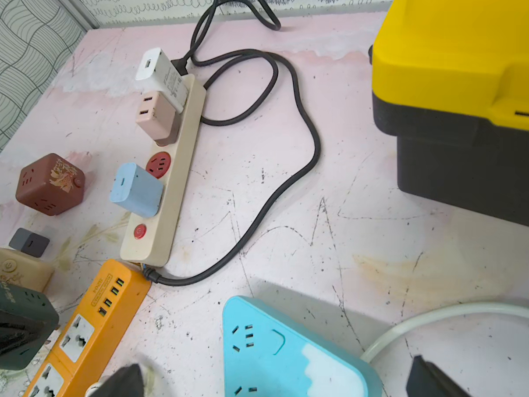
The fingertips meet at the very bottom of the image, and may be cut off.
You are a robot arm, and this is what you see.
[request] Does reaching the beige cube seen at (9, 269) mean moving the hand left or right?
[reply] left
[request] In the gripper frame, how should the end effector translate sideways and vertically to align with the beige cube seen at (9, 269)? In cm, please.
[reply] 30.9 cm to the left, 12.2 cm down
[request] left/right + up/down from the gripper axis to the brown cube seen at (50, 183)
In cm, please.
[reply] 29.8 cm to the left, 5.5 cm down
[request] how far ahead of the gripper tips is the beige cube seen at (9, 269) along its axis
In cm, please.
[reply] ~21.6 cm
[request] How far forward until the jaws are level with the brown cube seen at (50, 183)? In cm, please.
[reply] ~30.2 cm
